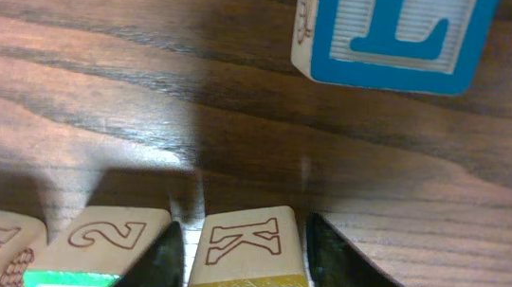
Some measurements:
> What's the depth of the block at column 247, row 267 in this frame? (in m) Roughly is fine.
0.08
